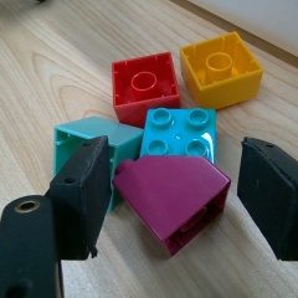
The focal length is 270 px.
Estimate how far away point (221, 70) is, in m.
0.13
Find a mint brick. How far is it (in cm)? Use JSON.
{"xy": [106, 129], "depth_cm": 12.2}
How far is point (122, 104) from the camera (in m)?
0.13
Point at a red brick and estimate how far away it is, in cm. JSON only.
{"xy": [147, 87], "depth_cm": 14.0}
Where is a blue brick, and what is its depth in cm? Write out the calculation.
Position in the image: (179, 133)
Endpoints: (144, 130), (215, 136)
Size in pixels = √((215 - 144)² + (136 - 130)²) = 71 px
True size ≈ 3.1 cm
Depth = focal length · true size / size in pixels = 270 · 3.1 / 71 = 11.8 cm
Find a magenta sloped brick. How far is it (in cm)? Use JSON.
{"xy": [173, 199], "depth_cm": 9.1}
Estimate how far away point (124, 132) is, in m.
0.12
